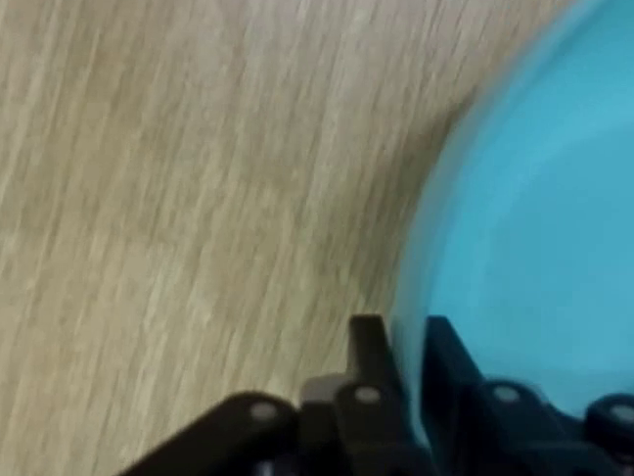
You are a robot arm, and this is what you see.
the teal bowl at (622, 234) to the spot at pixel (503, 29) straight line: 6.4cm
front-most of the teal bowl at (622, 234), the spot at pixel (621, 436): The spot at pixel (621, 436)
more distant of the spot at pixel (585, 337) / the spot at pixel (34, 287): The spot at pixel (585, 337)
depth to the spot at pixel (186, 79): 17.7cm
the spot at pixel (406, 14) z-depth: 19.2cm
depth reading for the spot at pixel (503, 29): 19.8cm
